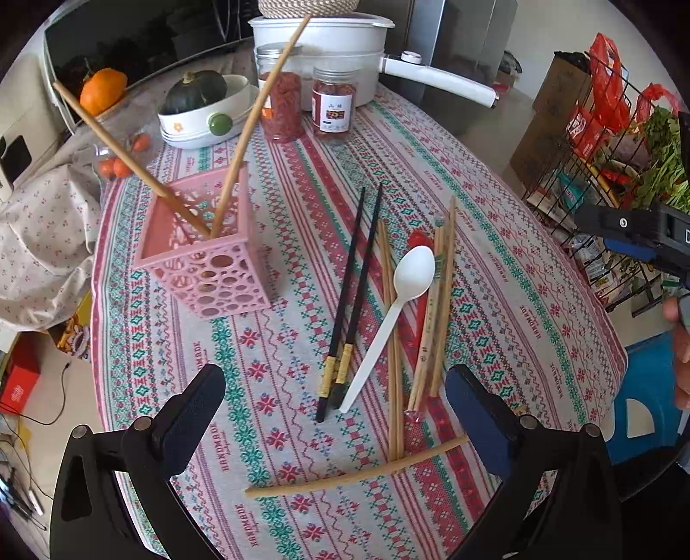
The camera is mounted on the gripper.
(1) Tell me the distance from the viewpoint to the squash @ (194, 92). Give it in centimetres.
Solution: The squash @ (194, 92) sits about 25.8 centimetres away.
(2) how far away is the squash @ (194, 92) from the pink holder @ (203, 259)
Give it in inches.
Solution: roughly 12.4 inches
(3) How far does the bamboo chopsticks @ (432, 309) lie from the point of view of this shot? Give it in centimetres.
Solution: About 22.4 centimetres from the camera.
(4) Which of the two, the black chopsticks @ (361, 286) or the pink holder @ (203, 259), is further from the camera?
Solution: I think the black chopsticks.
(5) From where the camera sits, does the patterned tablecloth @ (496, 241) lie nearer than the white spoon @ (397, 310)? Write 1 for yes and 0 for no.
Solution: 0
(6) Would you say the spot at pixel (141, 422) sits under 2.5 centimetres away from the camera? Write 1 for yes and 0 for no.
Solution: 0
